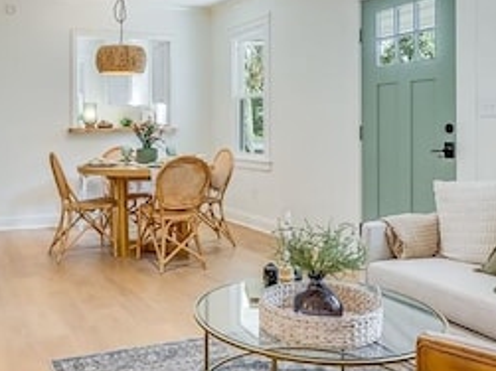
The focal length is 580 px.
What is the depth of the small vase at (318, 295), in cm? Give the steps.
Edges: (293, 304), (342, 304)
True size ≈ 16.2 cm
Size in pixels = 342 - 293 = 49 px
Distance = focal length × true size / size in pixels = 580 × 16.2 / 49 = 191.8 cm
